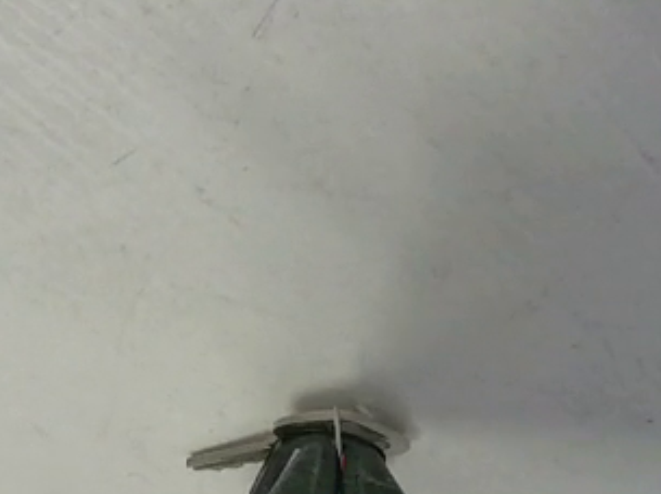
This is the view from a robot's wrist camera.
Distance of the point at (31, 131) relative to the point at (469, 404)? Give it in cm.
8.6 cm

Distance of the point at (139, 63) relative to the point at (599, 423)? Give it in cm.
9.8 cm

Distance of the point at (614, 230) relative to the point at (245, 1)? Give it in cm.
5.8 cm

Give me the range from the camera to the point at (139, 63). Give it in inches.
4.6 in

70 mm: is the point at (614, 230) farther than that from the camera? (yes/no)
yes

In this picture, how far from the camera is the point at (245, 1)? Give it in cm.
10.8 cm

